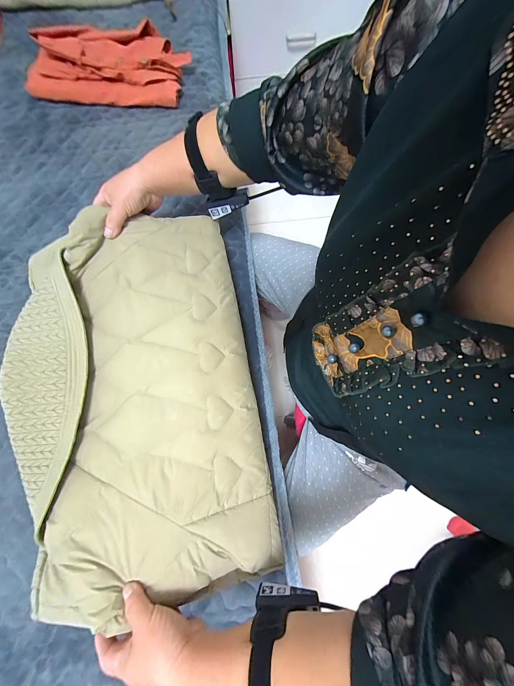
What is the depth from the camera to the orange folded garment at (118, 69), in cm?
54.6
